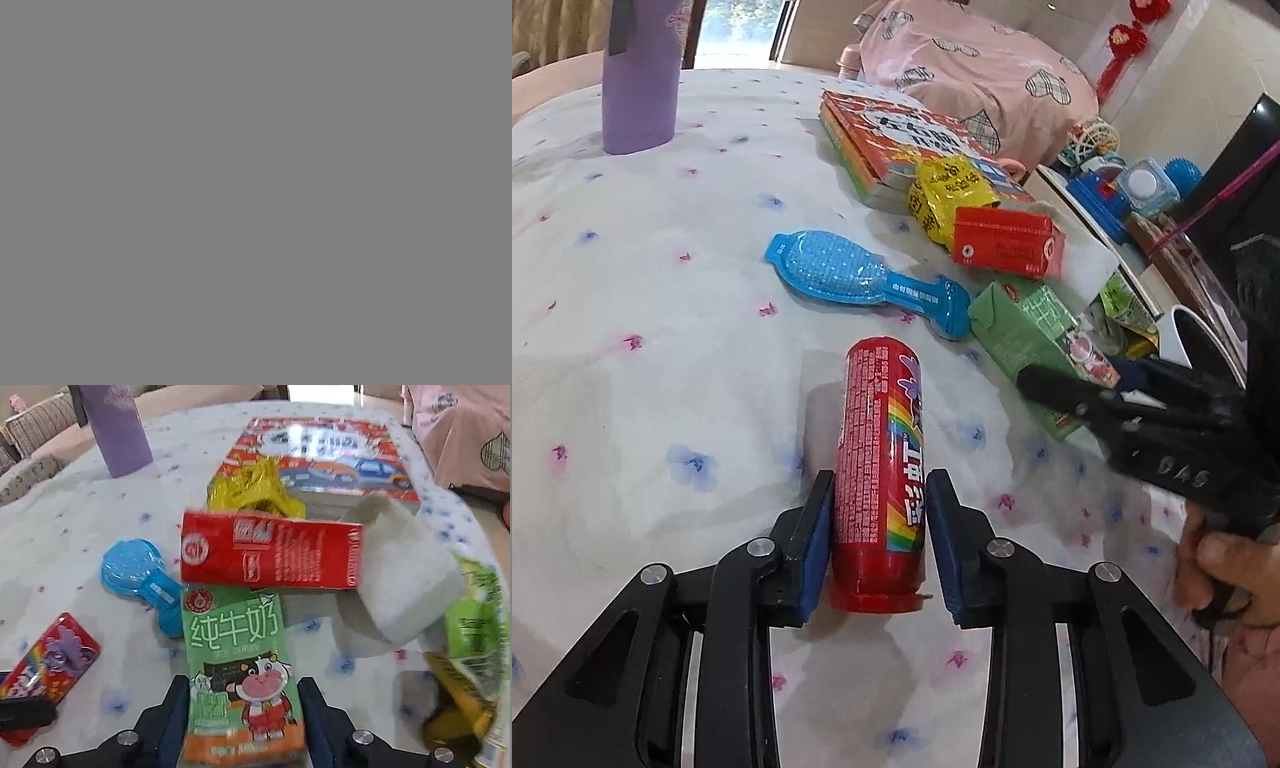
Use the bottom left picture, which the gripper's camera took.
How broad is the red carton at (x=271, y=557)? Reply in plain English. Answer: Best guess: 0.030m.
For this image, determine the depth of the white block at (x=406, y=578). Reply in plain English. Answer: The white block at (x=406, y=578) sits about 0.116m away.
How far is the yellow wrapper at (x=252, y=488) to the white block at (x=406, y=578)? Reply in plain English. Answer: 0.098m
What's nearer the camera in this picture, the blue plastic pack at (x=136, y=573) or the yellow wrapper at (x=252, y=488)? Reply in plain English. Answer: Going with the yellow wrapper.
